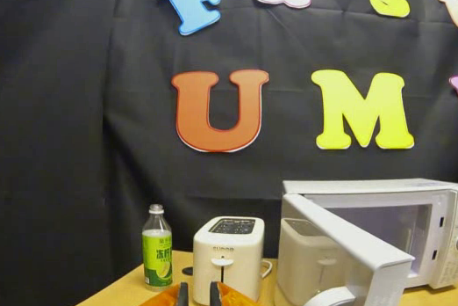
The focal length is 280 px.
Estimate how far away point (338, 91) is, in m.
0.820
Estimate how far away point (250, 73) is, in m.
0.869
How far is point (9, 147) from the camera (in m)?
0.616
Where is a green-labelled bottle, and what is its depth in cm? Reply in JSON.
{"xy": [156, 248], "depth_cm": 50.9}
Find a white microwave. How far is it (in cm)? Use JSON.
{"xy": [425, 226], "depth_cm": 41.7}
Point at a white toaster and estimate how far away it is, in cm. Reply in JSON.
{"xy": [228, 252], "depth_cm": 44.4}
